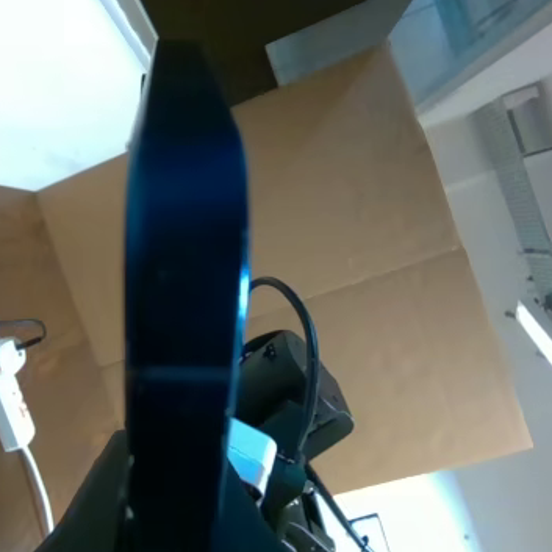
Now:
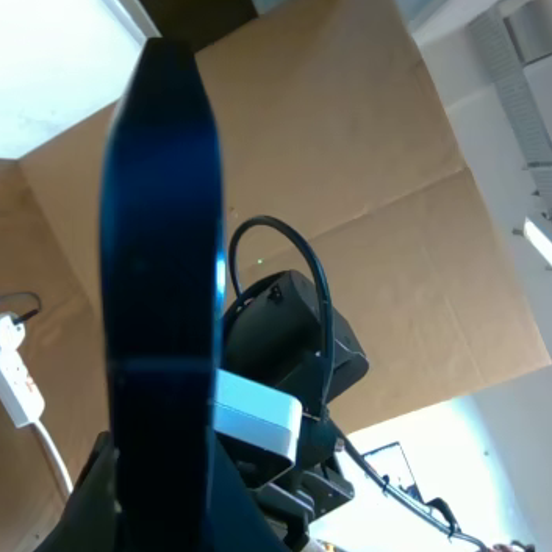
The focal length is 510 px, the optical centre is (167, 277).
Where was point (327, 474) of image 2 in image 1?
[311, 528]
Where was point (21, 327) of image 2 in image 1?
[22, 353]
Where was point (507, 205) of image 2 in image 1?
[500, 288]
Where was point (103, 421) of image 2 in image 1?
[88, 456]
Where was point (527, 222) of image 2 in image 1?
[520, 306]
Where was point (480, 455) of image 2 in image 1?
[460, 538]
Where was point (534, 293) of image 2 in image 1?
[522, 376]
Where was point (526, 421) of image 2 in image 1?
[507, 507]
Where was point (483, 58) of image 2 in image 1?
[487, 145]
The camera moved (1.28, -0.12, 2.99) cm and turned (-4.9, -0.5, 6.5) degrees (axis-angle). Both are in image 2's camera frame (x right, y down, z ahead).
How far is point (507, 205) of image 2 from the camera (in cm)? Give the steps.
Match in image 1: (500, 288)
Lens distortion: small
With the camera's turn undone = (500, 288) rotated by (4.9, 0.5, -6.5) degrees = (505, 206)
Disparity in x = 505 - 507 = -2 px, too small to triangulate
Depth by eye ≈ 326.6 cm
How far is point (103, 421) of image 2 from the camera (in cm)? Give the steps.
Match in image 1: (88, 456)
Lens distortion: small
With the camera's turn undone = (88, 456) rotated by (4.9, 0.5, -6.5) degrees = (112, 415)
Disparity in x = 112 - 103 = 9 px, too small to triangulate
Depth by eye ≈ 92.4 cm
